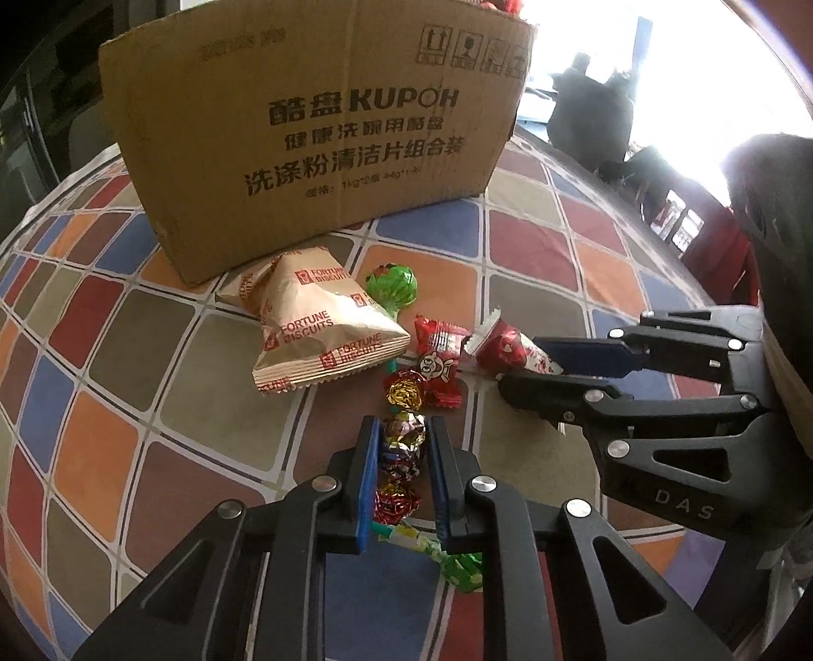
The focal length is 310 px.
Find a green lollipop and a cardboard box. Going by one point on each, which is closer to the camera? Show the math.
Green lollipop: pixel (391, 285), depth ~ 14.2 cm
Cardboard box: pixel (267, 125), depth ~ 10.1 cm
Depths: 10.1 < 14.2
Closer: cardboard box
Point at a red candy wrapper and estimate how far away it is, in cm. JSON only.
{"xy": [441, 340], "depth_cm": 14.0}
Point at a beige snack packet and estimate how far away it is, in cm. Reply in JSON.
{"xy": [323, 327], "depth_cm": 11.2}
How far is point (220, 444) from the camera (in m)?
0.12
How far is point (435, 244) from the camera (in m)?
0.19
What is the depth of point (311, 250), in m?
0.13
